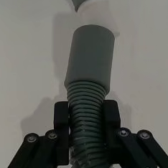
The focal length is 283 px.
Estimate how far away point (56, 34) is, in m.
0.244
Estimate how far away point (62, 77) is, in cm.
23.5
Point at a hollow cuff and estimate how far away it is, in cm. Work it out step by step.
Pixel: (93, 54)
Opposite edges: (70, 54), (112, 60)
Apparent size = sqrt((112 - 70)^2 + (60 - 54)^2) = 42 px
Real size ≈ 2.7 cm
Distance = focal length * real size / apparent size = 283 * 2.7 / 42 = 18.2 cm
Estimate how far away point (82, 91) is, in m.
0.167
